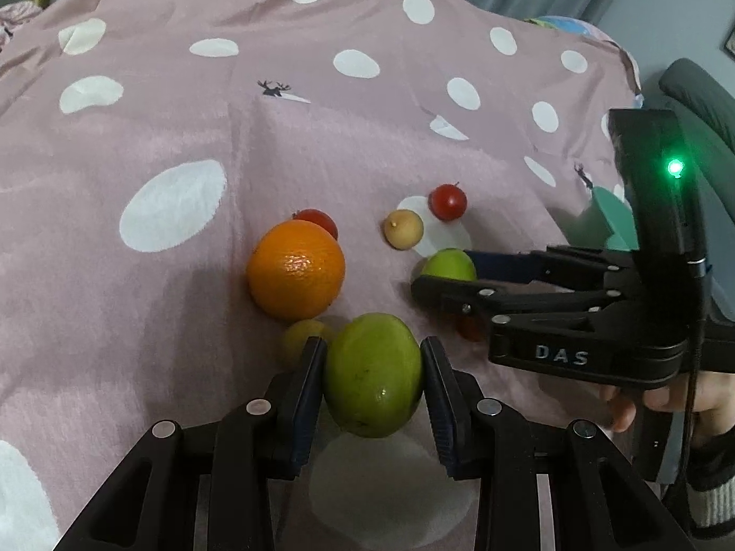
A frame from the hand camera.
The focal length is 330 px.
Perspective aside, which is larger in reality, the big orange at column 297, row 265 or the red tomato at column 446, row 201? the big orange
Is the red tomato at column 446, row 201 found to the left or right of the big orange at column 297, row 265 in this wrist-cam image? right
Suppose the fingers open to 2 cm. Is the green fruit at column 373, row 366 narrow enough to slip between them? nope
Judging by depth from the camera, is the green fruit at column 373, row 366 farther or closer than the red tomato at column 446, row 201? closer
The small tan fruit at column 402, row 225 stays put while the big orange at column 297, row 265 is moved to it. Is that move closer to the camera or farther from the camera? farther
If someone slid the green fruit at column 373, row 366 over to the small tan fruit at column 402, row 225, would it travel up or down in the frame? up
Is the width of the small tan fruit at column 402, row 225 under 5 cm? yep
